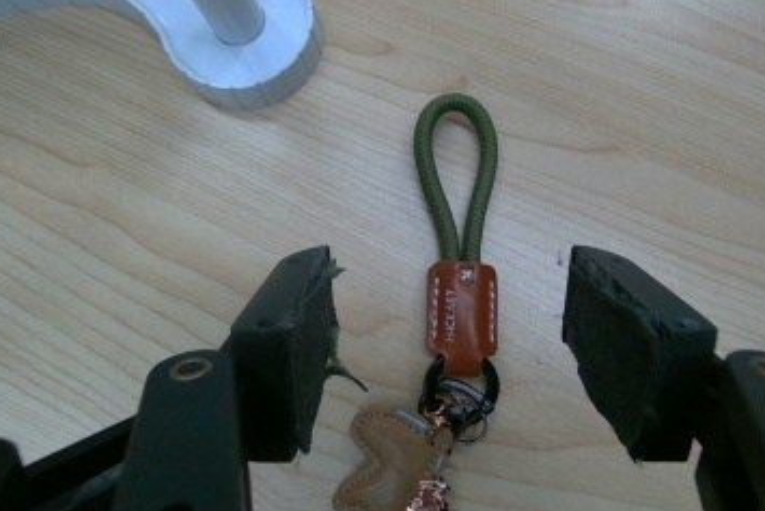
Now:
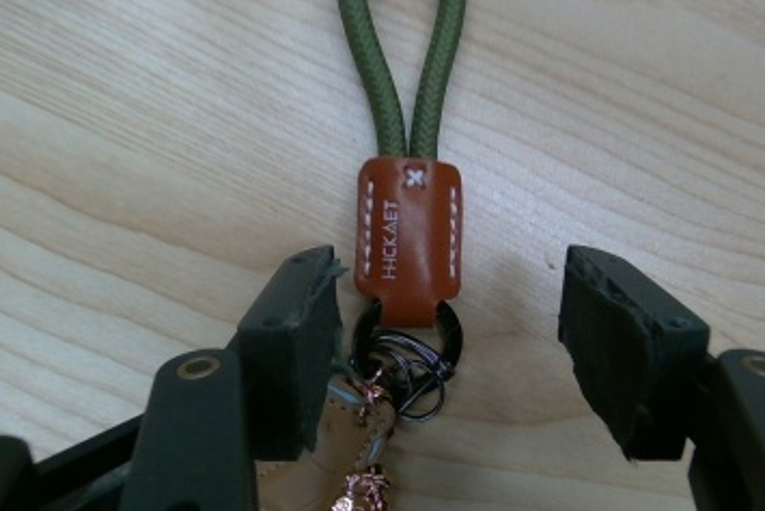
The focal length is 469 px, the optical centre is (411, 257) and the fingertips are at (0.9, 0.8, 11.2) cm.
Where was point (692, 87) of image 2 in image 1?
[655, 210]
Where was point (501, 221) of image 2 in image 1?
[524, 302]
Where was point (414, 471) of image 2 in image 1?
[465, 483]
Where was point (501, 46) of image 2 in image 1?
[521, 185]
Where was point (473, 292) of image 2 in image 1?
[506, 352]
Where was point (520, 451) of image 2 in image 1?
[543, 470]
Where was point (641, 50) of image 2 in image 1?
[617, 186]
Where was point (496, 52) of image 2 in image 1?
[518, 189]
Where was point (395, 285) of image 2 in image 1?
[454, 346]
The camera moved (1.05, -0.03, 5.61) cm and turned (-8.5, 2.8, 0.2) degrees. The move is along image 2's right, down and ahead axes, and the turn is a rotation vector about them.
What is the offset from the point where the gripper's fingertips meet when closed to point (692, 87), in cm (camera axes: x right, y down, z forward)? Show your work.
In image 1: (655, 210)
Lens distortion: small
Corrected for the turn = (655, 210) rotated by (8.5, -2.8, -0.2) degrees = (632, 139)
Disparity in x = 632 - 692 = -60 px
Pixels from centre = 632 - 411 = 221 px
Depth = (focal length * move right - pixels from centre * move ahead) / disparity = (469 * 1.05 - 221 * 5.61) / (-60) = (492.45 - 1239.81) / (-60) = -747.36 / (-60) = 12.5 cm
Right of the camera = (x - centre x) * depth / focal length = (692 - 411) * 12.5 / 469 = 7.5 cm
Down from the camera = (y - centre y) * depth / focal length = (87 - 257) * 12.5 / 469 = -4.5 cm
Offset = (right, down, depth) - fingertips = (7.5, -4.5, 12.5) - (0.9, 0.8, 11.2) = (6.6, -5.3, 1.3) cm
Would the fingertips close on that exact spot? no
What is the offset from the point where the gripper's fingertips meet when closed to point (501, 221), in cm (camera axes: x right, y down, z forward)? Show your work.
In image 1: (524, 302)
Lens distortion: small
Corrected for the turn = (524, 302) rotated by (8.5, -2.8, -0.2) degrees = (500, 232)
Disparity in y = 232 - 221 = 11 px
Pixels from centre = 232 - 257 = -25 px
Depth = (focal length * move down - pixels from centre * move ahead) / disparity = (469 * (-0.03) - (-25) * 5.61) / 11 = (-14.07 - (-140.25)) / 11 = 126.18 / 11 = 11.5 cm
Right of the camera = (x - centre x) * depth / focal length = (501 - 411) * 11.5 / 469 = 2.2 cm
Down from the camera = (y - centre y) * depth / focal length = (221 - 257) * 11.5 / 469 = -0.9 cm
Offset = (right, down, depth) - fingertips = (2.2, -0.9, 11.5) - (0.9, 0.8, 11.2) = (1.3, -1.7, 0.3) cm
Would the fingertips close on that exact spot? maybe
